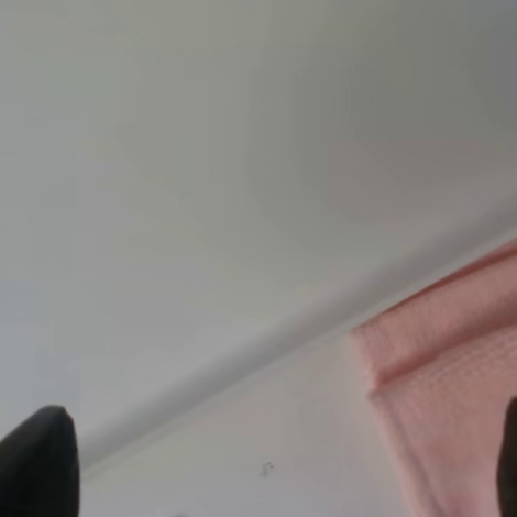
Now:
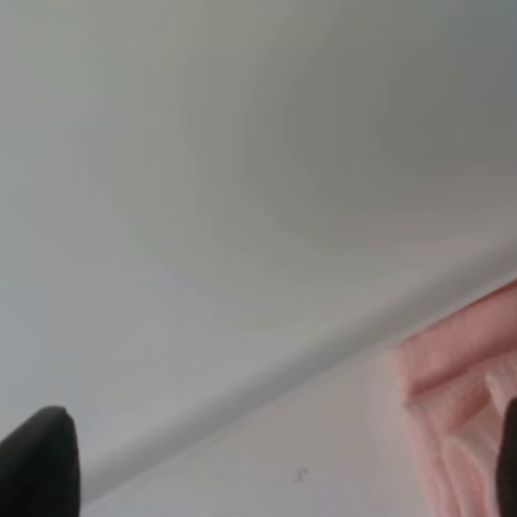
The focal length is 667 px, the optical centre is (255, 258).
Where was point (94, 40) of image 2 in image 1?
[19, 38]
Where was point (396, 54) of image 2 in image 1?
[330, 28]
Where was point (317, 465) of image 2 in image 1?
[276, 458]
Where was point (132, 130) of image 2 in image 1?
[64, 125]
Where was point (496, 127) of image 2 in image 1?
[444, 97]
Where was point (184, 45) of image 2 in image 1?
[109, 36]
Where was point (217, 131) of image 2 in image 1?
[149, 121]
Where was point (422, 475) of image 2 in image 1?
[391, 468]
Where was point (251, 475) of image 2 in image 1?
[208, 468]
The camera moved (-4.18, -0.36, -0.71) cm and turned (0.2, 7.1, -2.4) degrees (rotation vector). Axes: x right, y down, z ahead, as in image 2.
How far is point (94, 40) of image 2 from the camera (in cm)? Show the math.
Match in image 1: (19, 38)
Lens distortion: small
With the camera's turn undone = (19, 38) rotated by (-0.2, -7.1, 2.4) degrees = (-68, 17)
Parallax in x = -68 - 94 = -162 px
Pixels from centre = -68 - 255 = -323 px
Depth = (focal length × move right - pixels from centre × move ahead) / parallax = (667 × (-4.18) - (-323) × (-0.71)) / (-162) = (-2788.06 - 229.33) / (-162) = -3017.39 / (-162) = 18.6 cm
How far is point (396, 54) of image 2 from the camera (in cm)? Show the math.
Match in image 1: (330, 28)
Lens distortion: small
With the camera's turn undone = (330, 28) rotated by (-0.2, -7.1, 2.4) degrees = (256, 34)
Parallax in x = 256 - 396 = -140 px
Pixels from centre = 256 - 255 = 1 px
Depth = (focal length × move right - pixels from centre × move ahead) / parallax = (667 × (-4.18) - 1 × (-0.71)) / (-140) = (-2788.06 - (-0.71)) / (-140) = -2787.35 / (-140) = 19.9 cm
